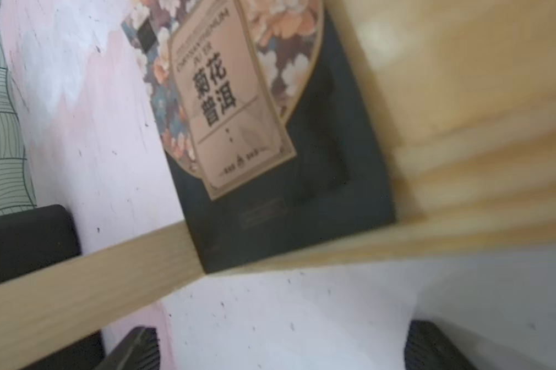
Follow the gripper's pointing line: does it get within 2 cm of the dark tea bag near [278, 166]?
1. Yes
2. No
2
